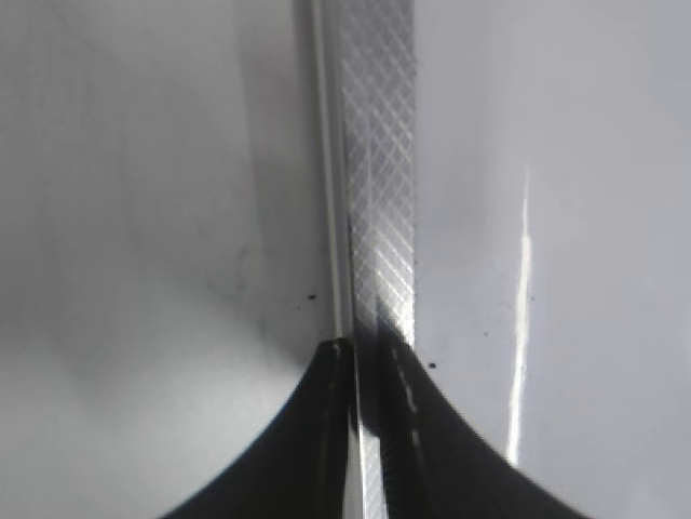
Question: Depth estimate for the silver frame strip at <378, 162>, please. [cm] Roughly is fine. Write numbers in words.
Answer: Ten centimetres

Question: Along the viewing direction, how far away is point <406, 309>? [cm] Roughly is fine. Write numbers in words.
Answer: Eleven centimetres

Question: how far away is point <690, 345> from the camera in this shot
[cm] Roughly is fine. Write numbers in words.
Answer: Fifteen centimetres

